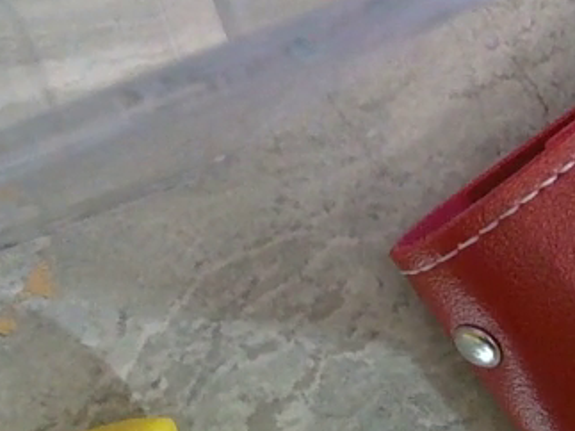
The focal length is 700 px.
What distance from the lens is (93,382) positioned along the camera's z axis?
0.327ft

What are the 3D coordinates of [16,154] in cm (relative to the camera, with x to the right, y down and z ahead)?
(-3.4, -0.8, 9.6)

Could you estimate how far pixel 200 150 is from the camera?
97mm

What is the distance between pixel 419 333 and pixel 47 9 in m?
0.066

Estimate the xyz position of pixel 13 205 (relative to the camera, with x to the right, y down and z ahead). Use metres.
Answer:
(-0.035, -0.001, 0.097)

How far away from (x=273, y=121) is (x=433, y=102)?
23mm

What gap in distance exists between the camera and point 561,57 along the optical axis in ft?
0.315

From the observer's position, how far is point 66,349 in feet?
0.325

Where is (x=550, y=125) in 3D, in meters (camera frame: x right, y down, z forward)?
(0.037, -0.013, 0.095)

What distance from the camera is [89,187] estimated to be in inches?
3.81

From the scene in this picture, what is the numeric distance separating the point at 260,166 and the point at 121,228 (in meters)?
0.020

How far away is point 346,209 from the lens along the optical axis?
98 mm

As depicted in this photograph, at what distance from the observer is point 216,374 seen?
10.0 cm

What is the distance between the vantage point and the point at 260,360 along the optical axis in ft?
0.327

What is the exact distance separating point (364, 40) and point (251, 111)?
18 mm

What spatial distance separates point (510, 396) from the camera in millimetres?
89

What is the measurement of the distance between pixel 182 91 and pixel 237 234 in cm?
2.0

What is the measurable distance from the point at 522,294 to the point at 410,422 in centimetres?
2.8
